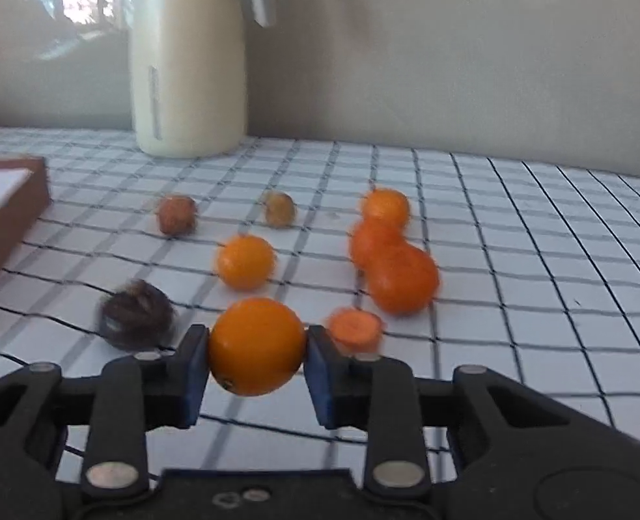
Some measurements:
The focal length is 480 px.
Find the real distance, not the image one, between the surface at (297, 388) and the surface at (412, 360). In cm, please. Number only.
6.3

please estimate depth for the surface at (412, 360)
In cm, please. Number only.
25.0

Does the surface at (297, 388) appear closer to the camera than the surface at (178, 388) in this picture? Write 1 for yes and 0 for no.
0

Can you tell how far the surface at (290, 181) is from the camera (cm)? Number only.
46.9

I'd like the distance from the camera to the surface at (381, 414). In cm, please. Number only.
7.9

